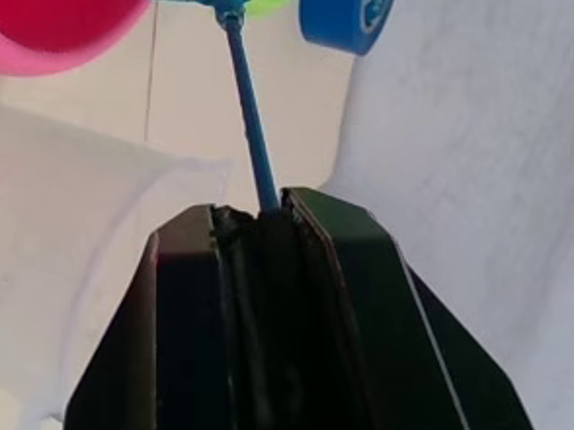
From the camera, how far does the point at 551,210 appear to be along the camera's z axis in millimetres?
818

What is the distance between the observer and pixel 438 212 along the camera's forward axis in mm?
871

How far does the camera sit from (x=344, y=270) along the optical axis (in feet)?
0.233

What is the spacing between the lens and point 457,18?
30.36 inches

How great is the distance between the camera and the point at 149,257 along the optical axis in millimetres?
76

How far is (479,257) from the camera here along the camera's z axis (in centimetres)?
87.3

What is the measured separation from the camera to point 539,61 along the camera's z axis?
29.91 inches

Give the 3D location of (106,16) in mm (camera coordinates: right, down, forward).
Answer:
(-47, -51, 193)

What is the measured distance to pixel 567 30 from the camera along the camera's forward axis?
73.7 centimetres

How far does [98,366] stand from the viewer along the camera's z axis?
0.067m
